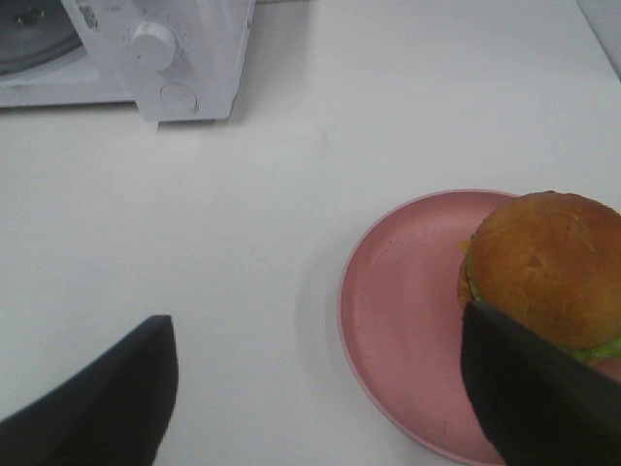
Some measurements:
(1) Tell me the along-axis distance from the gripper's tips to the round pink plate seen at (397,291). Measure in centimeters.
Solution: 23.4
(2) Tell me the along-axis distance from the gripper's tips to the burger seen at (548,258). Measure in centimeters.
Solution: 15.2
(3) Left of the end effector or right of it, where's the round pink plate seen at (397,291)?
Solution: right
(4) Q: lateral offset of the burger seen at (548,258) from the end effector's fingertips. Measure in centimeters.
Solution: right: 13.3
